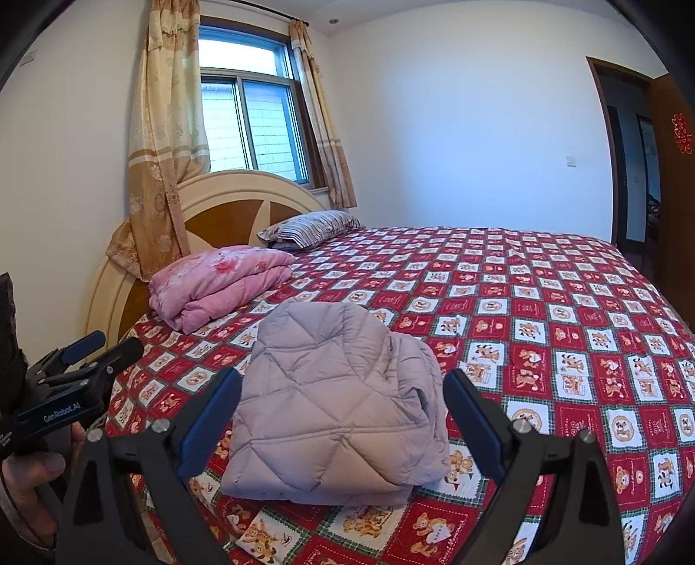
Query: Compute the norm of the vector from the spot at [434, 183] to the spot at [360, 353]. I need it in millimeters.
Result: around 2152 millimeters
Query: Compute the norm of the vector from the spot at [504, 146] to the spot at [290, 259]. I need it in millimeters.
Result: around 1947 millimeters
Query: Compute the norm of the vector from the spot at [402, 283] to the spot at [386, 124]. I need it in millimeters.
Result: around 1904 millimeters
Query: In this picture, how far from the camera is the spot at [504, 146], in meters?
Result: around 1.600 meters
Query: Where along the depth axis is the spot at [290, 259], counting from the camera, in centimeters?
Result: around 106.6 centimeters
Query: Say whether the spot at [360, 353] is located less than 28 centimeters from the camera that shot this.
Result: nope
